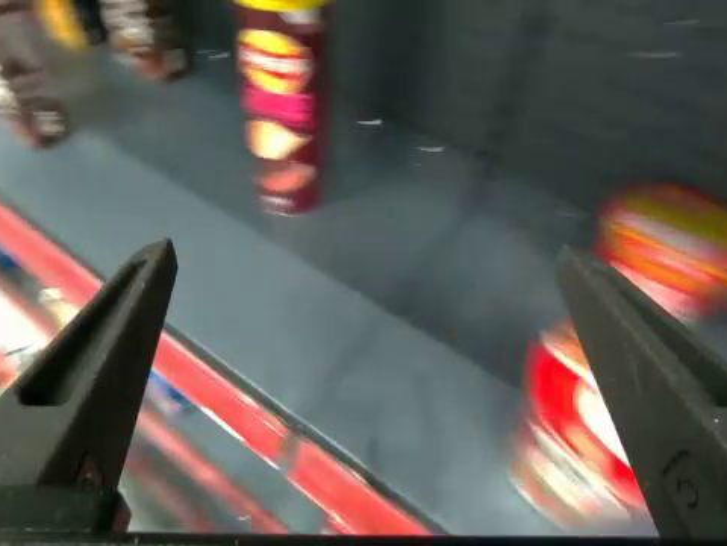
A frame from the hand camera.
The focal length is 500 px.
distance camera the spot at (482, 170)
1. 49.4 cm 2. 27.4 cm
1.
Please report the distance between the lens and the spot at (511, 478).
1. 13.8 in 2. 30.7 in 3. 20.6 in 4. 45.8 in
1.
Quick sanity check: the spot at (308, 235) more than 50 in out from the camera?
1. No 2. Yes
1.
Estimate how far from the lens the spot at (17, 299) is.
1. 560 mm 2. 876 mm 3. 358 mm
2.
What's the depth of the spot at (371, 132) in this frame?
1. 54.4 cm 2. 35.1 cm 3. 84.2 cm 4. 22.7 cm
1.
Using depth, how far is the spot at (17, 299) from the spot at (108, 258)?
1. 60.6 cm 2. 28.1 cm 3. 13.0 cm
1.
